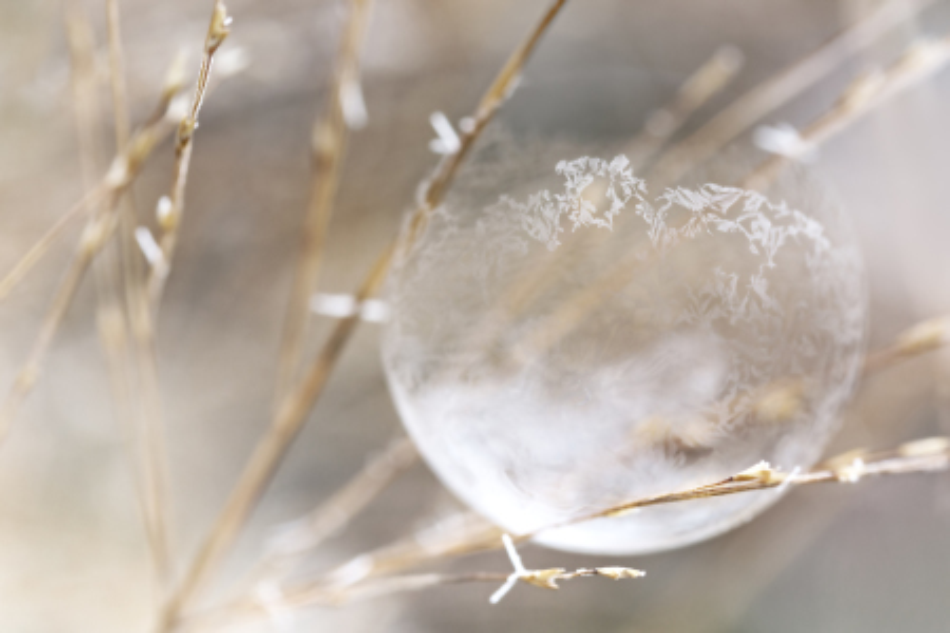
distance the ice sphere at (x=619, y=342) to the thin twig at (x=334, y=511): 3.3 cm
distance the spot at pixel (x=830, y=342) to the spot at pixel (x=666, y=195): 1.8 cm
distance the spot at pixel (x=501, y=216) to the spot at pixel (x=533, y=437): 1.5 cm
